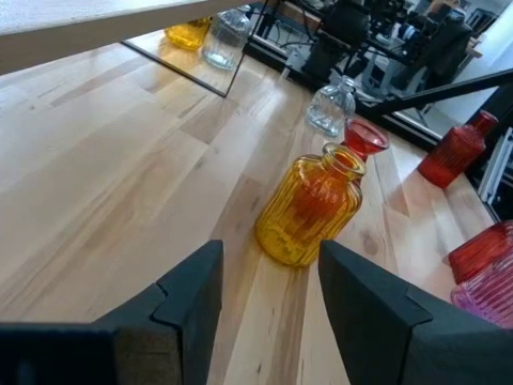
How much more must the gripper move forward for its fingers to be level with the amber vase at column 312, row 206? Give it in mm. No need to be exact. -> Looks like 136 millimetres.
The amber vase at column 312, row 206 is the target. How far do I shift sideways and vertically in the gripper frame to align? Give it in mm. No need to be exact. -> Move 38 millimetres right and 38 millimetres down.
